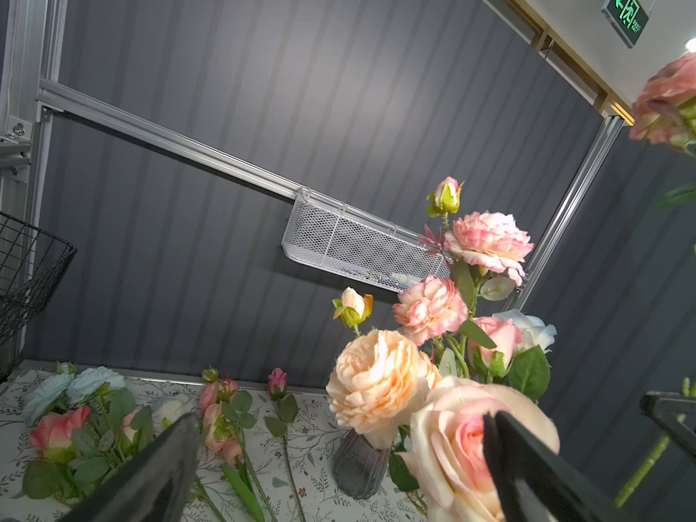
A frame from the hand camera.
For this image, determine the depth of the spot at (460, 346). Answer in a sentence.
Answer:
The spot at (460, 346) sits about 28.9cm away.
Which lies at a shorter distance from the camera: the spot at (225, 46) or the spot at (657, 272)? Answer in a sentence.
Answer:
The spot at (225, 46) sits closer.
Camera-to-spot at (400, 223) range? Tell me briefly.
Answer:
73.4cm or so.
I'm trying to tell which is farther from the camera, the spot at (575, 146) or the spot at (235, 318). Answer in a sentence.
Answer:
It's the spot at (575, 146).
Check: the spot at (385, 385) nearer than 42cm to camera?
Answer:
Yep
